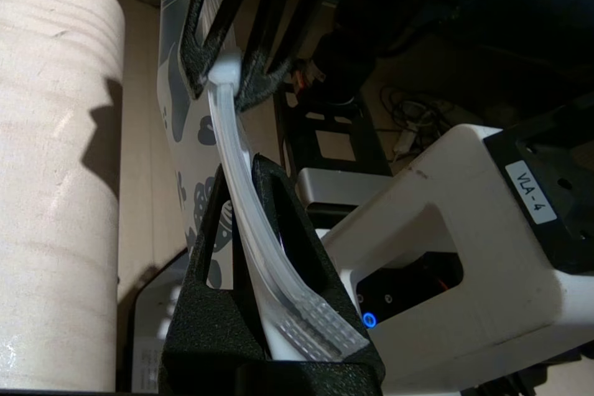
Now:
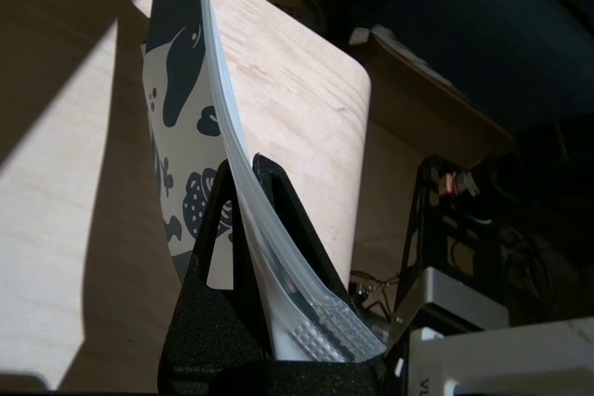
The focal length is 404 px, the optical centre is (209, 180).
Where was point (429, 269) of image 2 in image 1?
[304, 171]
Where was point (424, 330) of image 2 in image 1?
[317, 233]
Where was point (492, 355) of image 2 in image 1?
[366, 230]
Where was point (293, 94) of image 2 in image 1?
out of view
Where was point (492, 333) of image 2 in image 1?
[360, 208]
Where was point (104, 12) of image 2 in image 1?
out of view
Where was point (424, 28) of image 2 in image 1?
out of view
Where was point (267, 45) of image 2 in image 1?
out of view
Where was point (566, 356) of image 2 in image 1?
[415, 200]
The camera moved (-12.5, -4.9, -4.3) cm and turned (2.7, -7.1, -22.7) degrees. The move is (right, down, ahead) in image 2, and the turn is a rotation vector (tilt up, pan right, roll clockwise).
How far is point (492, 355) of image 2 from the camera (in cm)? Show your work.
In image 1: (366, 230)
Lens distortion: too large to triangulate
Depth ≈ 39.5 cm
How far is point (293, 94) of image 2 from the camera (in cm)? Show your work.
In image 1: out of view, so can't triangulate
Depth ≈ 29.6 cm
